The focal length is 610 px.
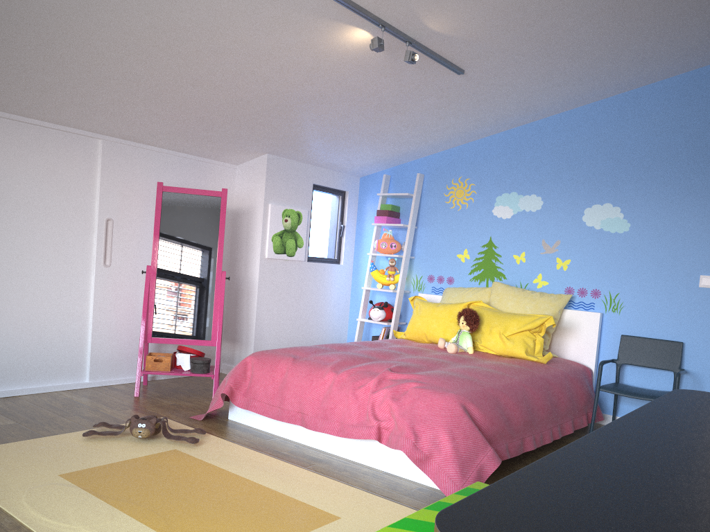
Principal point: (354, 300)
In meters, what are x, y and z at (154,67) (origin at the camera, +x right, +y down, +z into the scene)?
(-1.10, -1.27, 3.35)

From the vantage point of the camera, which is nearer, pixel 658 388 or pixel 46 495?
pixel 46 495

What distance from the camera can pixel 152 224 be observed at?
4592 mm

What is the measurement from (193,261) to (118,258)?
1.77ft

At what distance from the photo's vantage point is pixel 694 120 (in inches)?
162

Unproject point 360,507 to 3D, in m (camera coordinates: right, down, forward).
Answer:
(0.02, 0.87, 2.56)

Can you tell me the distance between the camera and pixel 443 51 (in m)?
3.50

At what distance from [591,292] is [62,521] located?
12.2 ft

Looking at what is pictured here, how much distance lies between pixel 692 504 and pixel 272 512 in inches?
76.2

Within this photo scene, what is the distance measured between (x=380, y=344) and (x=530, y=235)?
5.03 feet

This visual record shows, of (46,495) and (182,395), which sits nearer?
(46,495)

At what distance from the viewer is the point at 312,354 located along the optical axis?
3.73 m

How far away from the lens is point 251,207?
198 inches

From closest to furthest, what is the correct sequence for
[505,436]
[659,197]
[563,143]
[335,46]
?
[505,436] → [335,46] → [659,197] → [563,143]

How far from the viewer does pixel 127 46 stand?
3103 mm

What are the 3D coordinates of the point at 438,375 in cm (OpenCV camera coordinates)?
(44, 40, 324)

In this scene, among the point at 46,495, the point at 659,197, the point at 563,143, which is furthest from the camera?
the point at 563,143

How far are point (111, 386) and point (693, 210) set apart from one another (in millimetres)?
4204

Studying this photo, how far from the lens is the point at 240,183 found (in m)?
5.12

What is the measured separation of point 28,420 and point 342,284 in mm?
3050

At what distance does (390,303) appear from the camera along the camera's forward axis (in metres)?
5.65

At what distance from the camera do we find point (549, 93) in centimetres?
427

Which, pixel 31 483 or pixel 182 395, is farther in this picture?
pixel 182 395
